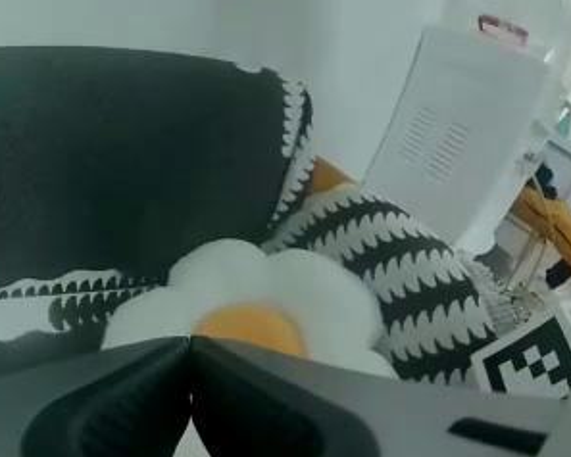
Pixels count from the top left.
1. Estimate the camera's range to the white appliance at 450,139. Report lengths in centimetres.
Its depth is about 60.6 centimetres.
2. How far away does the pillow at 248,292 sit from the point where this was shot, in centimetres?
Somewhere near 34.1 centimetres.
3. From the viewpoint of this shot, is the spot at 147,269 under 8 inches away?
no
